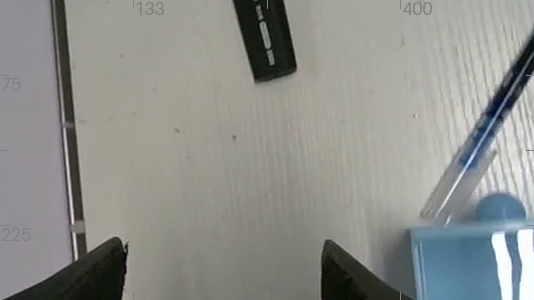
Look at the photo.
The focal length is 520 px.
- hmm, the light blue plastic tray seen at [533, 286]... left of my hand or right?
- To center on the light blue plastic tray seen at [533, 286], the arm must translate right.
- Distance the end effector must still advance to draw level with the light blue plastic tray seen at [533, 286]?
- The approach depth from the fingertips to the light blue plastic tray seen at [533, 286] is about 36 mm.
